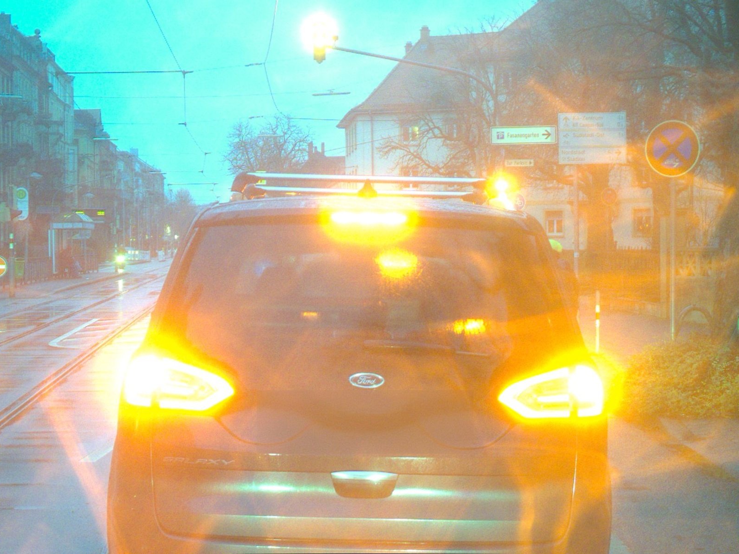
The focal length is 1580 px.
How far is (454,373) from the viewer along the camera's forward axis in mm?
5115

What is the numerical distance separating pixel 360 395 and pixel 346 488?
12.0 inches

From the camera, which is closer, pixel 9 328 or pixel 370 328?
pixel 370 328

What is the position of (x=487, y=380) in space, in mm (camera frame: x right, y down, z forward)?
(389, 338, 5208)

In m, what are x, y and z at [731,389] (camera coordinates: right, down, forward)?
(3.31, 1.02, 14.48)

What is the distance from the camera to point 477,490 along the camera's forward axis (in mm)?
5107

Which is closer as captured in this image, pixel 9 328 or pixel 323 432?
pixel 323 432

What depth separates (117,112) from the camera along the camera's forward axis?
4686 cm

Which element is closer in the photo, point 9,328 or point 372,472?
point 372,472

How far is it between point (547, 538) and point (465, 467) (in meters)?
0.35

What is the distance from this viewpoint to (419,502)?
5.13 metres

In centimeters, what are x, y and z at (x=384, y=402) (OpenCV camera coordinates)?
(5, 41, 519)

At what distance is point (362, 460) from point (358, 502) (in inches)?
5.4

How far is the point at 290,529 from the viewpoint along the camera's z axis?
5134mm

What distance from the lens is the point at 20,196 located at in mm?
46796

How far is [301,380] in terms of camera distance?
5160 millimetres

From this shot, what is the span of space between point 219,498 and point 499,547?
3.05ft

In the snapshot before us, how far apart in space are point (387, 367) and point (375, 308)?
0.20 m

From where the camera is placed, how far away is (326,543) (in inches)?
201

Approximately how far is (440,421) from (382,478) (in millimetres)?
271

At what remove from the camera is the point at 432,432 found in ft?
16.9
